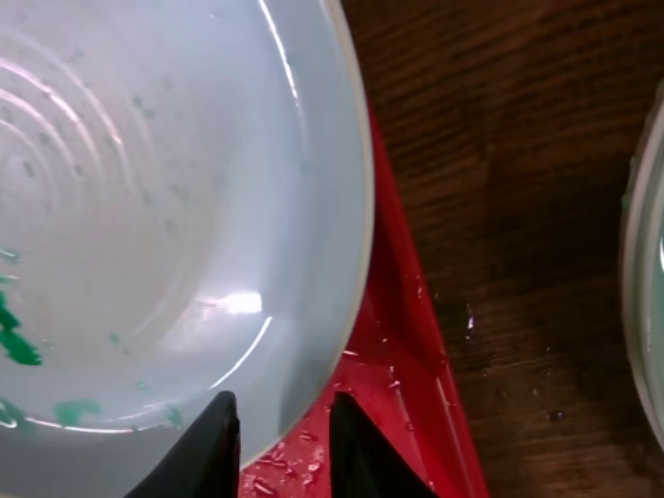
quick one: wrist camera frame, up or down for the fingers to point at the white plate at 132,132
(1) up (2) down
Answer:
1
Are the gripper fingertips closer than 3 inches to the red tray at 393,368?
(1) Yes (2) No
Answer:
1
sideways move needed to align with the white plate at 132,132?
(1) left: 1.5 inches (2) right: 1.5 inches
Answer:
1
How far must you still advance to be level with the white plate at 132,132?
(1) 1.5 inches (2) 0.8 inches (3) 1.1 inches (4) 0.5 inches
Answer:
1
